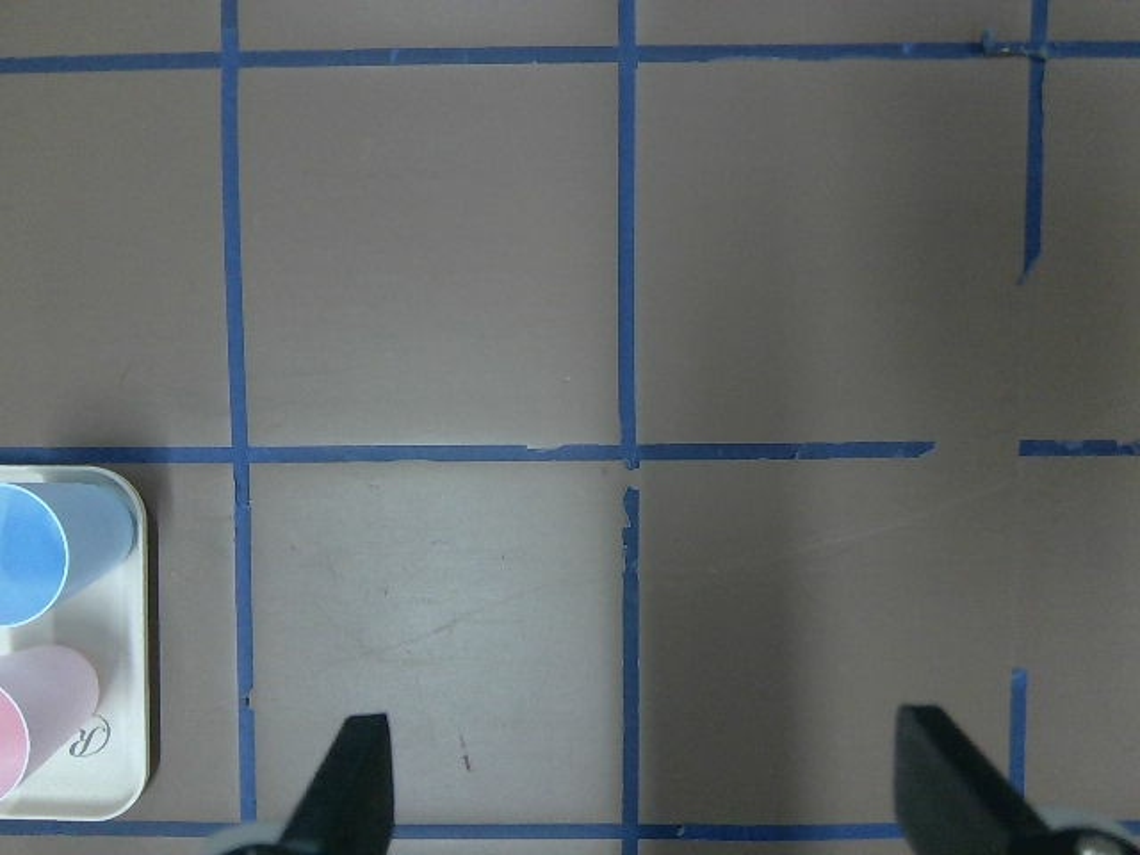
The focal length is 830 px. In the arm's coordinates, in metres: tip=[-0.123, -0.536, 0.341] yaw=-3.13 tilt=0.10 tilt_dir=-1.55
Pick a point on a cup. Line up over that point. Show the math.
Cup: pixel (65, 533)
Spot straight below the gripper: (601, 518)
Error right in the image ≈ -0.280 m
Error up in the image ≈ 0.009 m
Image right, in the arm's axes = (cos(yaw), sin(yaw)) = (cos(-3.13), sin(-3.13)) = (-1.000, -0.012)
Image up, in the arm's axes = (-sin(yaw), cos(yaw)) = (0.012, -1.000)
Move = error right × image right + error up × image up = -0.280 × (-1.000, -0.012) + 0.009 × (0.012, -1.000) = (0.280, -0.006) m
Target = tip + move = (-0.123, -0.536) + (0.280, -0.006) = (0.157, -0.542) m
Distance to move = √(0.280² + (-0.006)²) = 0.280 m
Lined up already (within 0.02 m)? 0.280 ≥ 0.02, so no
